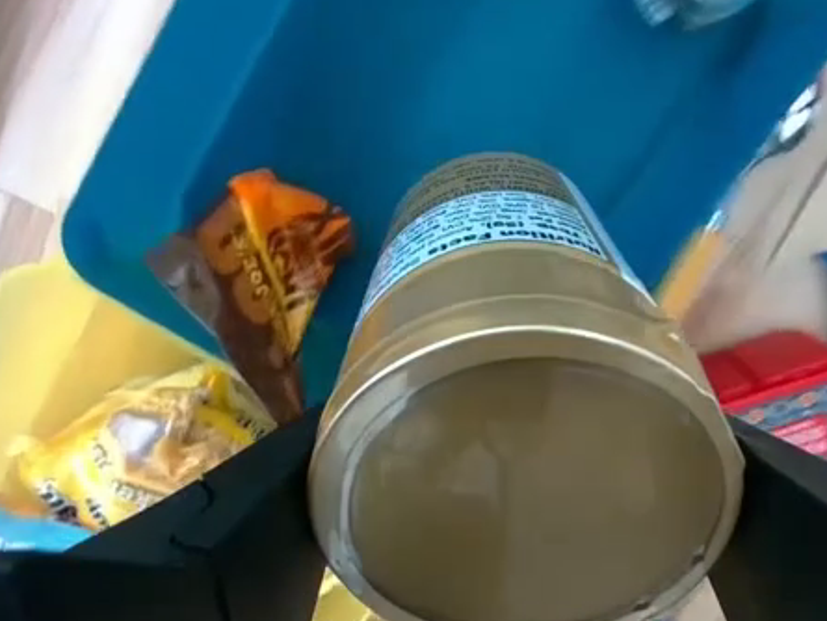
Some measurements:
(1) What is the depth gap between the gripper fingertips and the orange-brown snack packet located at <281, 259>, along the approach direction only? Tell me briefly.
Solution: 10.7 centimeters in the pointing direction.
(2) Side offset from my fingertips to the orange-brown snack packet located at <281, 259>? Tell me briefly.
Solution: 7.2 centimeters to the left.
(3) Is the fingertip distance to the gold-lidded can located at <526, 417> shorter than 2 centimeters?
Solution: no
